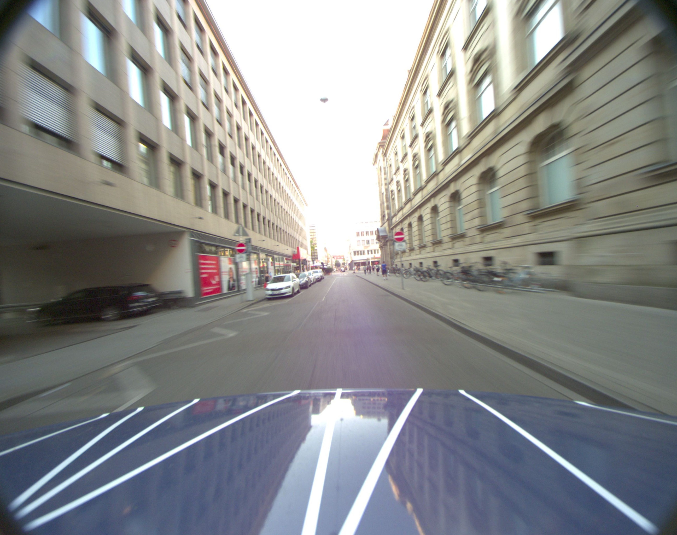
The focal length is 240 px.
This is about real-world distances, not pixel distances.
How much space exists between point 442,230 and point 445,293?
7922mm

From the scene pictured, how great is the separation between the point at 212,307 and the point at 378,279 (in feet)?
57.8

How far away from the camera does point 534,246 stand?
8.85m

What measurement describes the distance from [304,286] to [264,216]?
33.4 feet

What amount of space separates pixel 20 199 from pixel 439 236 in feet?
68.3

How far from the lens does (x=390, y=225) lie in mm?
33676

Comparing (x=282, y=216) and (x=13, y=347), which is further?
(x=282, y=216)

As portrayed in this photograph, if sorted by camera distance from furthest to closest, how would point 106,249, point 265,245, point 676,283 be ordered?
point 265,245
point 106,249
point 676,283

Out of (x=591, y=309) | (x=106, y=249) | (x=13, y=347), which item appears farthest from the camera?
(x=106, y=249)

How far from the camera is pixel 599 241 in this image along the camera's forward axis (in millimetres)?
6071

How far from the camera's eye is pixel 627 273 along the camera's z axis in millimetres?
5449

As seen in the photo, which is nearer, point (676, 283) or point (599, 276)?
point (676, 283)

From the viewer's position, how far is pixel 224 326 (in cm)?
846

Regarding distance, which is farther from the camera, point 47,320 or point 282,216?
point 282,216

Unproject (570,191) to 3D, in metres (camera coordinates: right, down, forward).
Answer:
(7.86, -2.67, 8.10)

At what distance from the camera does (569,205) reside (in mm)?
7474

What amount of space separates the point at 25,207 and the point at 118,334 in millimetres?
4482

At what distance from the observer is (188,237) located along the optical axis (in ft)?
40.6

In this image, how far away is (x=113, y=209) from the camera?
8270 millimetres

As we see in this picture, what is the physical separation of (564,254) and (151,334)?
45.5 feet

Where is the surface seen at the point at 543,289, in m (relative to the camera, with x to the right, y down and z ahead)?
(7.32, 0.68, 8.57)

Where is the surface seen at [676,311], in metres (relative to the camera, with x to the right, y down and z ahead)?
(6.62, 0.81, 4.68)

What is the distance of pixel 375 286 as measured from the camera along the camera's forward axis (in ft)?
61.8
